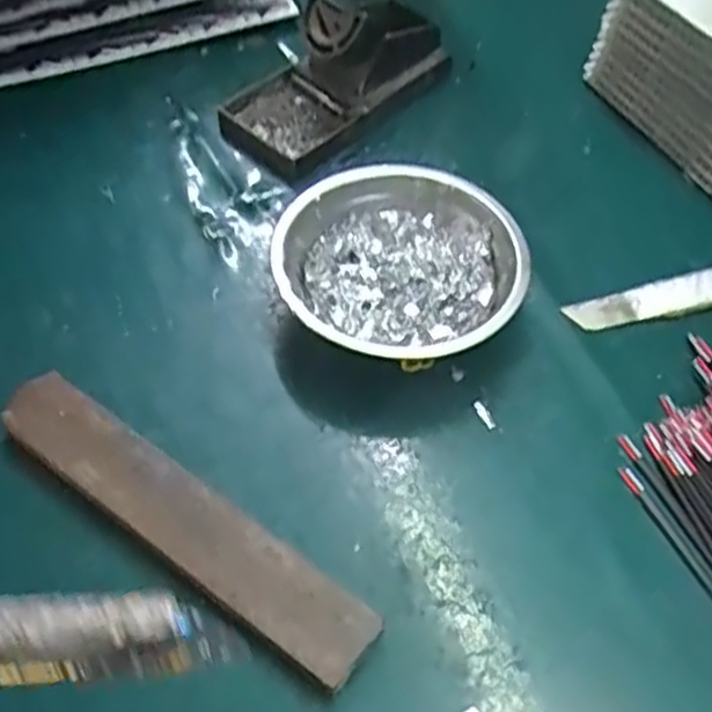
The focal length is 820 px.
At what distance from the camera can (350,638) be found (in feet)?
1.090

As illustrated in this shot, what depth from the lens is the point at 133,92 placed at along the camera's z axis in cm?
52.5

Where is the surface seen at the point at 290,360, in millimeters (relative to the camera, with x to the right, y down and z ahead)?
(-34, 2, 418)

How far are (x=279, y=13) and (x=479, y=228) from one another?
0.247 meters

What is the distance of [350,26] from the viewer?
1.581 feet

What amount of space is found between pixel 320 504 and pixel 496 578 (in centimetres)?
8.6

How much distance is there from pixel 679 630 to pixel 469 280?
0.197 m

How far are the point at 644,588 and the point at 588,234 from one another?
215 millimetres

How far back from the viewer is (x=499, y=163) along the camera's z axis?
0.507 metres

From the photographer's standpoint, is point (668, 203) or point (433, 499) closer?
point (433, 499)

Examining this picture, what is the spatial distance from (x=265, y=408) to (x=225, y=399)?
0.066 ft

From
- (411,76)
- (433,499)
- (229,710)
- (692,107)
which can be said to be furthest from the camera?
(411,76)

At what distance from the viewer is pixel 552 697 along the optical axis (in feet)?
1.099

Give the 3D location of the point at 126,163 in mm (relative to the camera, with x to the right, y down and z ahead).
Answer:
(-138, -116, 500)

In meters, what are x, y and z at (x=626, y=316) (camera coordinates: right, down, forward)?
(0.147, -0.021, 0.438)

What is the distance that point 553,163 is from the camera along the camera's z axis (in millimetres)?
505

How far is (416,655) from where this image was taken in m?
0.341

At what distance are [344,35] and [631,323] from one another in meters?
0.236

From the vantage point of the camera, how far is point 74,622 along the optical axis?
0.207 m

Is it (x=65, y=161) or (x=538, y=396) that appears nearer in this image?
(x=538, y=396)

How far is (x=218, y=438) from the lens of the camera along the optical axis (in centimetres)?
39.4

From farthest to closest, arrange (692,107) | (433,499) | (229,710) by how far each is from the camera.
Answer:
(692,107) > (433,499) > (229,710)

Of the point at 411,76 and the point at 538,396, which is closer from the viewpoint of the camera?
the point at 538,396
